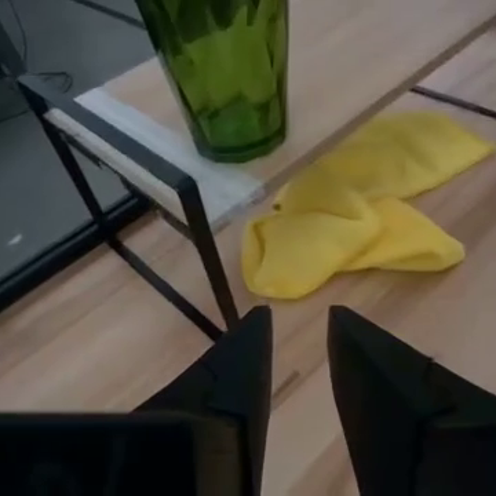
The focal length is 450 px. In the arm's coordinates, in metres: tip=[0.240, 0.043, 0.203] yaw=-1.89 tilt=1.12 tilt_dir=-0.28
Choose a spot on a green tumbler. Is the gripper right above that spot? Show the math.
Green tumbler: pixel (221, 70)
Where the gripper would land: below the image
Offset right in the image ≈ -0.032 m
Offset up in the image ≈ 0.164 m
Image right, in the arm's axes = (cos(yaw), sin(yaw)) = (cos(-1.89), sin(-1.89)) = (-0.314, -0.949)
Image up, in the arm's axes = (-sin(yaw), cos(yaw)) = (0.949, -0.314)
Move = offset right · image right + offset up · image up = -0.032 · (-0.314, -0.949) + 0.164 · (0.949, -0.314) = (0.166, -0.021) m
New position = tip + move = (0.240, 0.043) + (0.166, -0.021) = (0.406, 0.022) m
Distance to move = √(0.166² + (-0.021)²) = 0.167 m
Lined up (within 0.02 m)? 0.167 ≥ 0.02, so no
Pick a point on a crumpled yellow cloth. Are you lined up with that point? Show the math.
Crumpled yellow cloth: pixel (369, 205)
Where the gripper would land: below the image
Offset right in the image ≈ 0.065 m
Offset up in the image ≈ 0.220 m
Image right, in the arm's axes = (cos(yaw), sin(yaw)) = (cos(-1.89), sin(-1.89)) = (-0.314, -0.949)
Image up, in the arm's axes = (-sin(yaw), cos(yaw)) = (0.949, -0.314)
Move = offset right · image right + offset up · image up = 0.065 · (-0.314, -0.949) + 0.220 · (0.949, -0.314) = (0.188, -0.131) m
New position = tip + move = (0.240, 0.043) + (0.188, -0.131) = (0.428, -0.088) m
Distance to move = √(0.188² + (-0.131)²) = 0.229 m
Lined up (within 0.02 m)? 0.229 ≥ 0.02, so no
